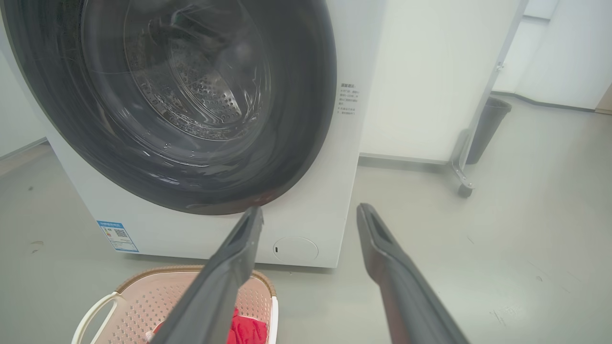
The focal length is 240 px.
the basket located at (143,296) to point (388,205) dist ... 75.8 cm.
closer one (point (388,205), the basket located at (143,296)) ... The basket located at (143,296).
closer: point (408,129) or point (381,317) ... Point (381,317).
distance camera to point (58,214) ... 72.9 cm.
